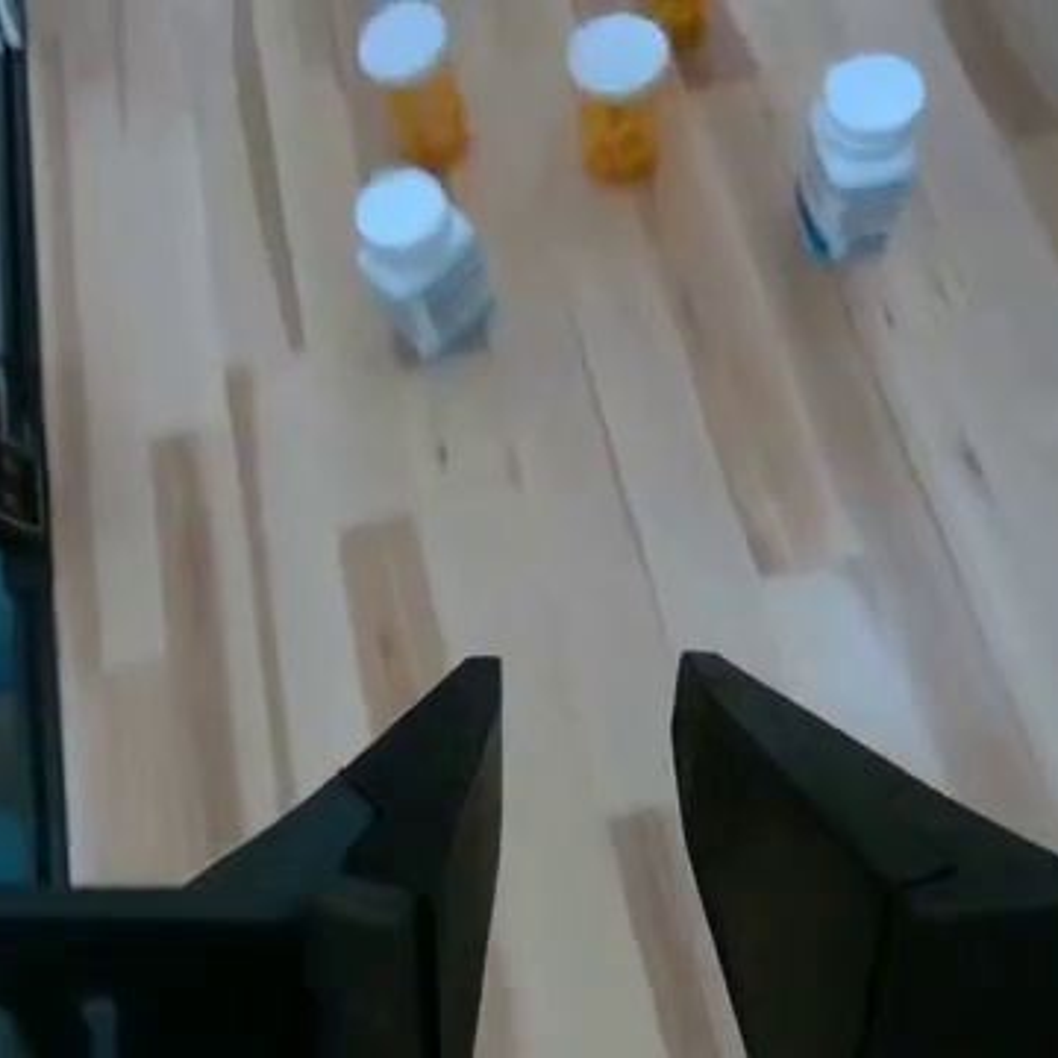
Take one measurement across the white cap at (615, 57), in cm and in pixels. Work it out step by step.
Actual size ≈ 4.4 cm
Endpoints: (568, 57), (668, 57)
Size in pixels = 668 − 568 = 100 px
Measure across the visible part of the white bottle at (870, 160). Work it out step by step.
Actual size ≈ 4.4 cm
Endpoints: (808, 152), (916, 166)
Size in pixels = √((916 − 808)² + (166 − 152)²) = 109 px
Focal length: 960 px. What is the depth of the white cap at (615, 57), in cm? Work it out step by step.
Depth = focal length × actual size / size in pixels = 960 × 4.4 / 100 = 42.2 cm
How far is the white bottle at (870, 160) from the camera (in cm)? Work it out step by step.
Depth = focal length × actual size / size in pixels = 960 × 4.4 / 109 = 38.8 cm
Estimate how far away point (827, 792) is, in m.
0.072
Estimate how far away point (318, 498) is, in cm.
45.8
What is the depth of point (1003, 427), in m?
0.402
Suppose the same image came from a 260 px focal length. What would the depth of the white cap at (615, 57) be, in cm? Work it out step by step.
Depth = focal length × actual size / size in pixels = 260 × 4.4 / 100 = 11.4 cm
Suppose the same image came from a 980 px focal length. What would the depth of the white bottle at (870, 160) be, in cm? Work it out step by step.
Depth = focal length × actual size / size in pixels = 980 × 4.4 / 109 = 39.6 cm
